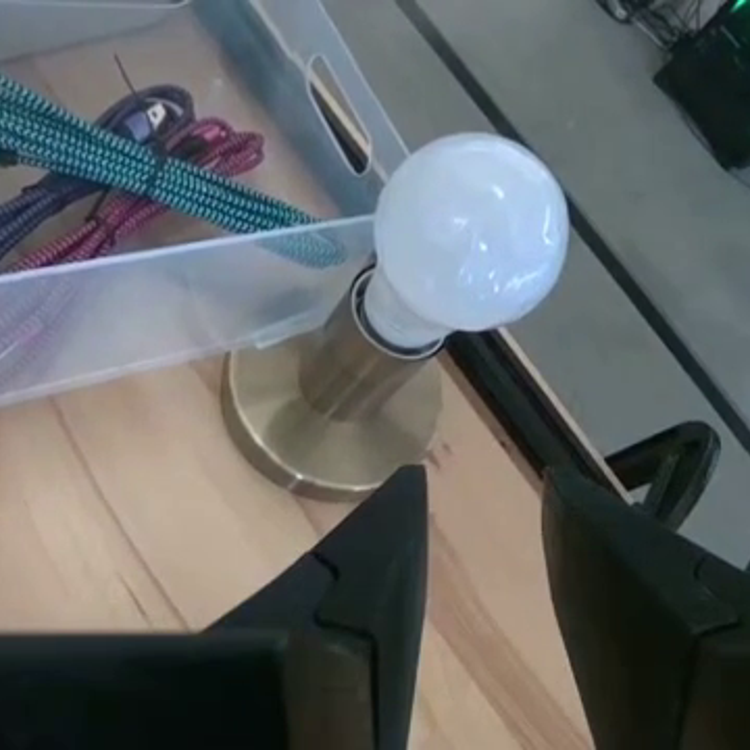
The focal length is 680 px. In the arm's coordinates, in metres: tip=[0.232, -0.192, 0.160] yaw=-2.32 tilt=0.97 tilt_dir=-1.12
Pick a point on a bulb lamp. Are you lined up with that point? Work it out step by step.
Bulb lamp: at (461, 259)
Going straight down, the gripper lands at: (228, 643)
Offset right in the picture: about 0.020 m
Offset up in the picture: about 0.086 m
Picture right, in the arm's axes = (cos(yaw), sin(yaw)) = (cos(-2.32), sin(-2.32)) = (-0.681, -0.732)
Picture up, in the arm's axes = (-sin(yaw), cos(yaw)) = (0.732, -0.681)
Move = offset right * picture right + offset up * picture up = 0.020 * (-0.681, -0.732) + 0.086 * (0.732, -0.681) = (0.049, -0.073) m
New position = tip + move = (0.232, -0.192) + (0.049, -0.073) = (0.281, -0.265) m
Distance to move = sqrt(0.049^2 + (-0.073)^2) = 0.088 m
Lined up (within 0.02 m)? 0.088 >= 0.02, so no
